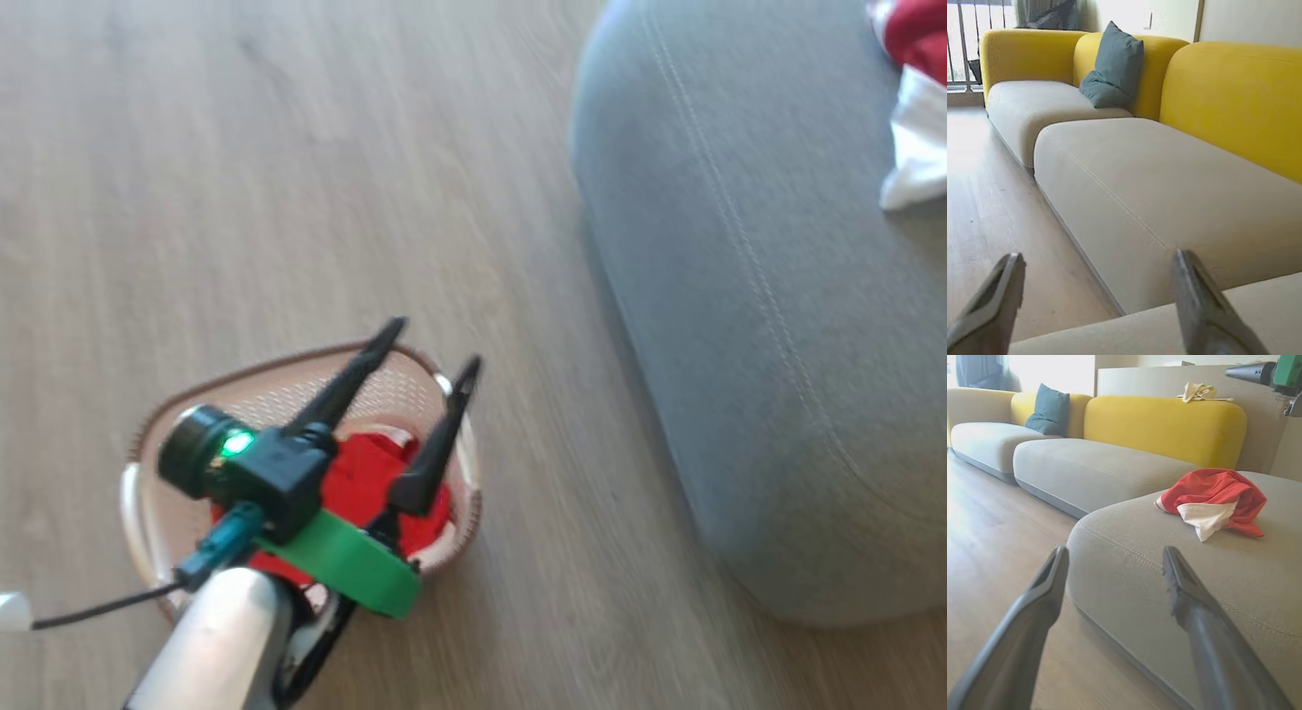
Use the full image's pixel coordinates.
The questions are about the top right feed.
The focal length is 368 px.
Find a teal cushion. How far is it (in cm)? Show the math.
Position in the image: (1114, 68)
Endpoints: (1100, 108), (1134, 37)
Span in pixels = √((1134 − 1100)² + (108 − 37)²) = 79 px
Actual span ≈ 35.7 cm
Depth = focal length × actual span / span in pixels = 368 × 35.7 / 79 = 166.3 cm
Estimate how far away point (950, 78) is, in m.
3.420
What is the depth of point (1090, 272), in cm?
119.2
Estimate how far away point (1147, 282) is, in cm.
77.0
